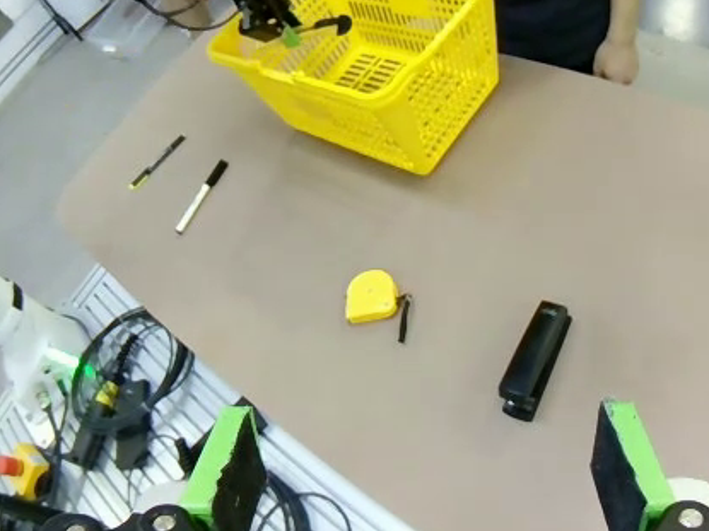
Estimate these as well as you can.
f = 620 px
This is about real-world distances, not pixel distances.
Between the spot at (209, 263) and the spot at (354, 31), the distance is 43.5 centimetres.
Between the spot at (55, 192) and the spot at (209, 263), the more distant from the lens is the spot at (55, 192).
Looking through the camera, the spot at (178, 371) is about 97.1 centimetres away.
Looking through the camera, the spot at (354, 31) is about 95.4 centimetres away.
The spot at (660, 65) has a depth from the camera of 186.7 centimetres.
